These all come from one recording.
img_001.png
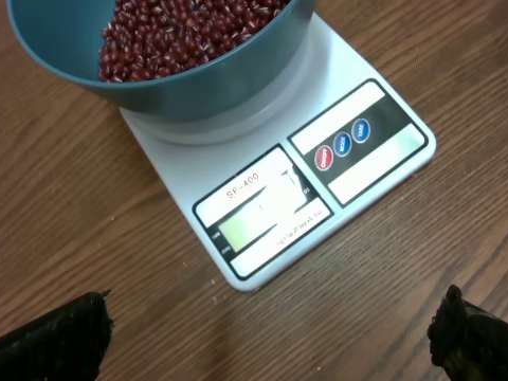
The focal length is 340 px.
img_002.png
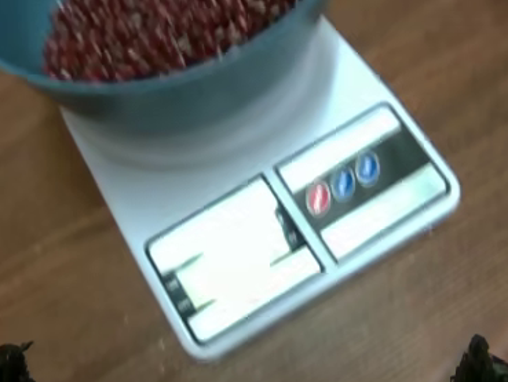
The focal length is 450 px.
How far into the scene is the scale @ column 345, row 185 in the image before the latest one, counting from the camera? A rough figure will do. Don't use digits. two hundred one millimetres
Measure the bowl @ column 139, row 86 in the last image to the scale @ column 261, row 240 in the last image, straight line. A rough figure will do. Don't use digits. ninety-five millimetres
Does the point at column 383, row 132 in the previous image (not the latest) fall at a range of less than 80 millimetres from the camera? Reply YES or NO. NO
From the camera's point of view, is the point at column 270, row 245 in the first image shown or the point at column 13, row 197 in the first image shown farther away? the point at column 13, row 197 in the first image shown
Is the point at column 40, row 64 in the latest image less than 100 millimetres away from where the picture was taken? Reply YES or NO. NO
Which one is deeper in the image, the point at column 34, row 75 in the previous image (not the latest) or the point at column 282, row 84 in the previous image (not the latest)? the point at column 34, row 75 in the previous image (not the latest)
